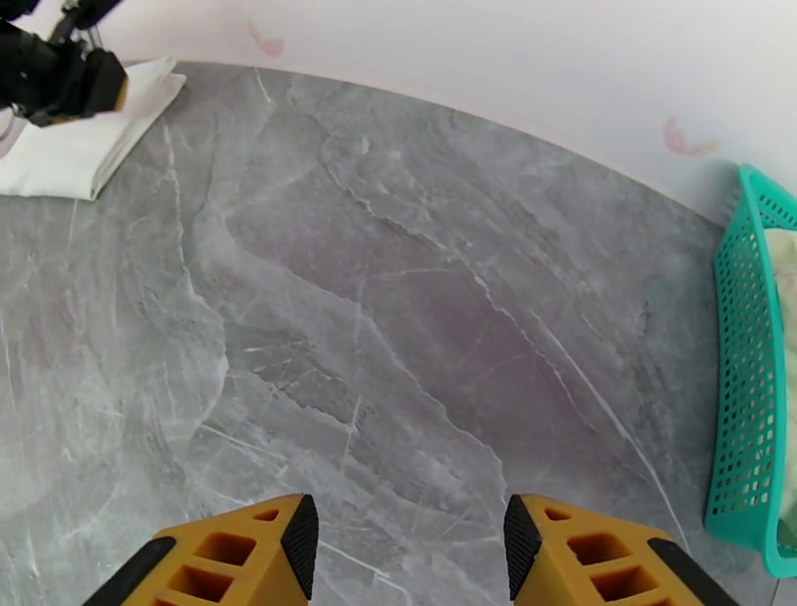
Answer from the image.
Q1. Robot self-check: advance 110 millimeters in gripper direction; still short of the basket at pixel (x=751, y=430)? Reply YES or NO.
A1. NO

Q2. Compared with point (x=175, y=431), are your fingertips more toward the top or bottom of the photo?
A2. bottom

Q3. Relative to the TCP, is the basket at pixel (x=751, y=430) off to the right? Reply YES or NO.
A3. YES

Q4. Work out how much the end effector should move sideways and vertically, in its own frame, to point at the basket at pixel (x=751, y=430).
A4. right by 236 millimeters, then down by 86 millimeters

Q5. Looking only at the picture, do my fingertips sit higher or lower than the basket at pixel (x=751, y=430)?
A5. lower

